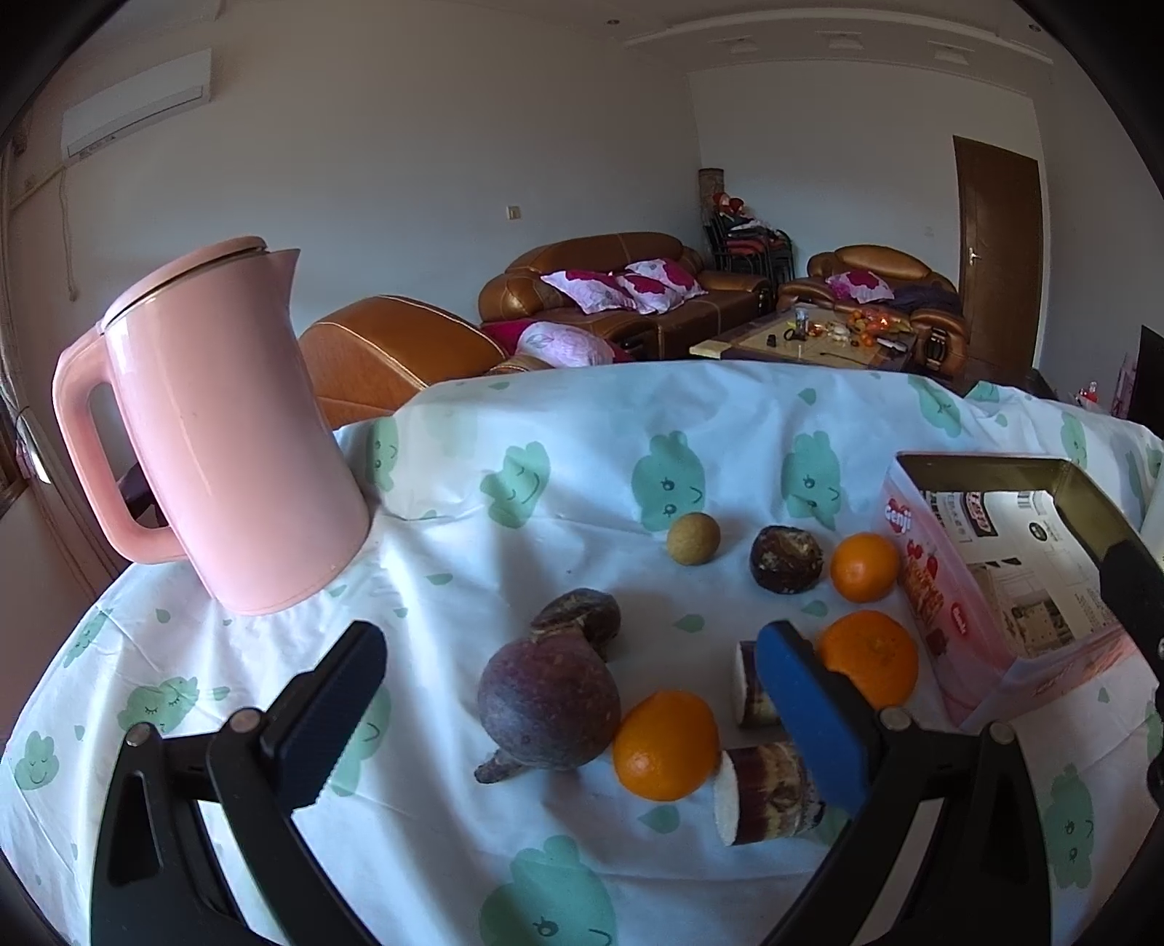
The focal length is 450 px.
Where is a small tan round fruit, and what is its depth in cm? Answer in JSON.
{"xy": [694, 538], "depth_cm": 21.6}
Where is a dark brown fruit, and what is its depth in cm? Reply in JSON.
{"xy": [786, 559], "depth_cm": 19.3}
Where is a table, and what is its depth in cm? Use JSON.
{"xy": [582, 451], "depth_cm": 27.3}
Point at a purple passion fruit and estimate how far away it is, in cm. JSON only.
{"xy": [549, 702], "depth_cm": 12.3}
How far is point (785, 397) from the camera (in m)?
0.25
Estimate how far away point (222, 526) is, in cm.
20.1
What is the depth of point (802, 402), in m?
0.25
